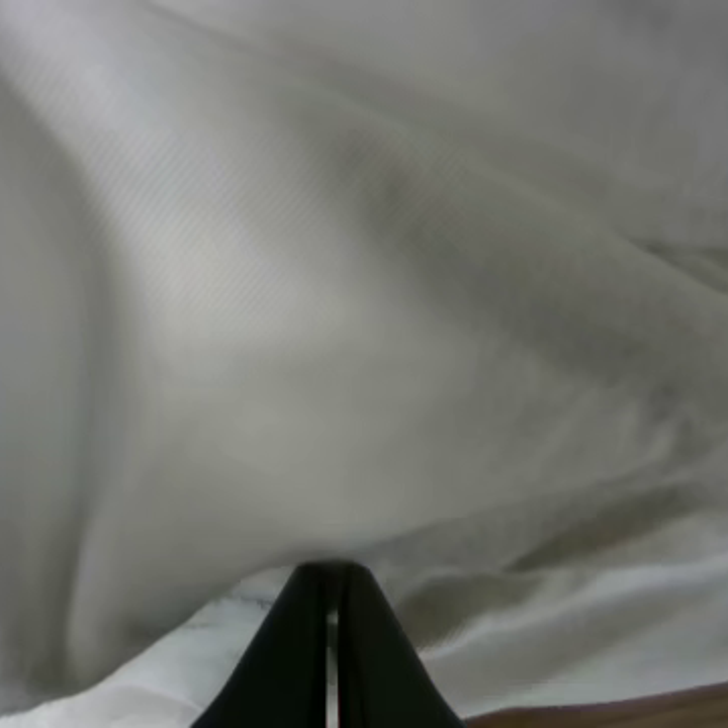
**Question:** Sideways and up-down adjustment to point the claw at the white cloth seen at 466,292? [centimeters]
**Answer:** Right 1.7 cm and up 4.4 cm

**Question:** What's the remaining forward stroke to the white cloth seen at 466,292? [centimeters]
**Answer:** 0.8 cm

